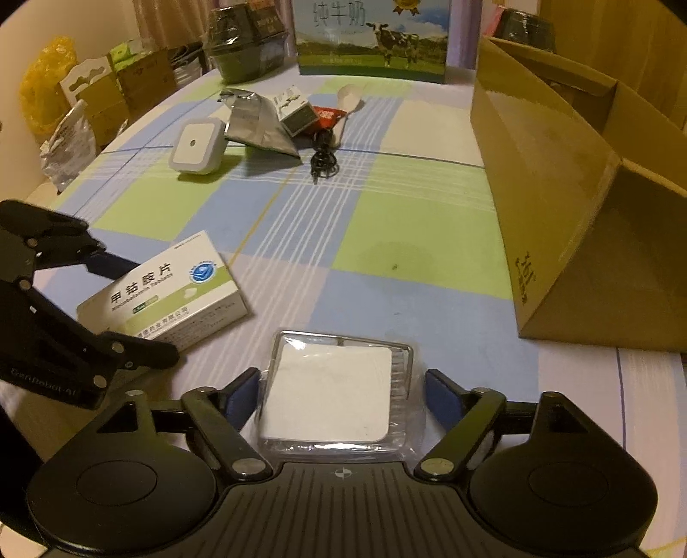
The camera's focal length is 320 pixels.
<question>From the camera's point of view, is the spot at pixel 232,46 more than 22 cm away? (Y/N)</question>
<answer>Y</answer>
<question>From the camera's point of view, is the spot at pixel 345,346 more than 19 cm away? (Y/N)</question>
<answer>N</answer>
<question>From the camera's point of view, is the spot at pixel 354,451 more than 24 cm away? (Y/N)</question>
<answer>N</answer>
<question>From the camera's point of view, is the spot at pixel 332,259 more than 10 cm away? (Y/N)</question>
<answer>Y</answer>
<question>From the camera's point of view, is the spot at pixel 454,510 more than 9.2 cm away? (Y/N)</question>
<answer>N</answer>
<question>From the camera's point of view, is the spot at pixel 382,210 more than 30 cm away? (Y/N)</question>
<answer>N</answer>
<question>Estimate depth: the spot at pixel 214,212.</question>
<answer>Approx. 26.7 cm</answer>
